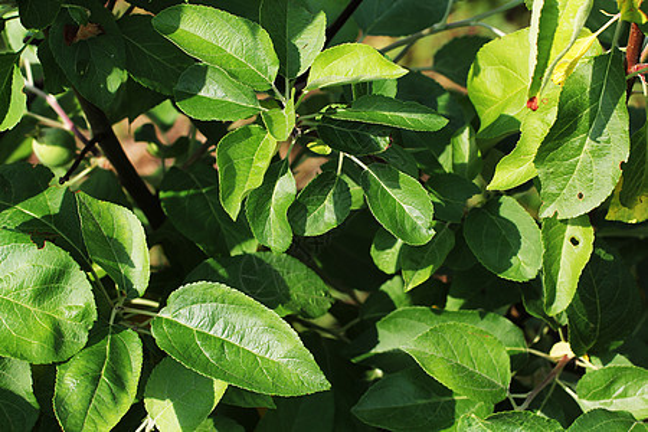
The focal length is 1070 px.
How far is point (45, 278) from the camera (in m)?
0.456
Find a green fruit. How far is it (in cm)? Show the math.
Position in the image: (55, 147)
Edges: (32, 146), (75, 149)
Span in the image = sqrt((75 - 32)^2 + (149 - 146)^2) = 43 px
Physical span: about 2.4 cm
Distance from the camera = focal length * physical span / span in the image = 1070 * 2.4 / 43 = 59.7 cm
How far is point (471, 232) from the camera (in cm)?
52.7
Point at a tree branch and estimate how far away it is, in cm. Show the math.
Position in the image: (121, 163)
Edges: (75, 91), (160, 225)
Span in the image = sqrt((160 - 75)^2 + (225 - 91)^2) = 159 px
Physical span: about 8.7 cm
Distance from the camera = focal length * physical span / span in the image = 1070 * 8.7 / 159 = 58.5 cm
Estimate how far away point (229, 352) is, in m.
0.458
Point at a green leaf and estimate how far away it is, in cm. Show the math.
Position in the image: (235, 342)
Edges: (163, 308), (329, 386)
Span in the image = sqrt((329 - 163)^2 + (386 - 308)^2) = 183 px
Physical span: about 7.9 cm
Distance from the camera = focal length * physical span / span in the image = 1070 * 7.9 / 183 = 46.2 cm
